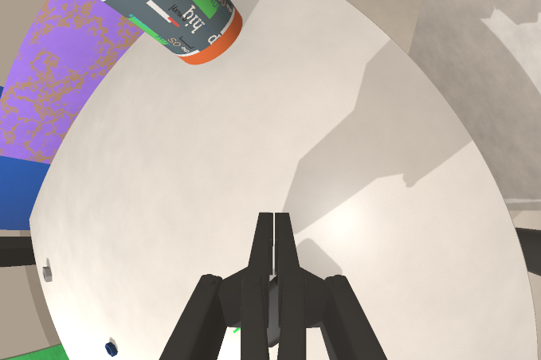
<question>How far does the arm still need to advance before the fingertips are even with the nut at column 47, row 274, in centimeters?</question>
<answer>6.3</answer>
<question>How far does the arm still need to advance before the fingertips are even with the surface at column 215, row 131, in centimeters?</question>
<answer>5.4</answer>
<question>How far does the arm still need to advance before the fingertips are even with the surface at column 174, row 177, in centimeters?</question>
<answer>5.0</answer>
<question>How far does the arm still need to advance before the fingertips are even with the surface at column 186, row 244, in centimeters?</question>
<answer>2.2</answer>
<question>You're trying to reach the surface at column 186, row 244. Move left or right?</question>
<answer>left</answer>
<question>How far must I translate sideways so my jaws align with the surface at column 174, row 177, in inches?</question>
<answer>3.0 left</answer>
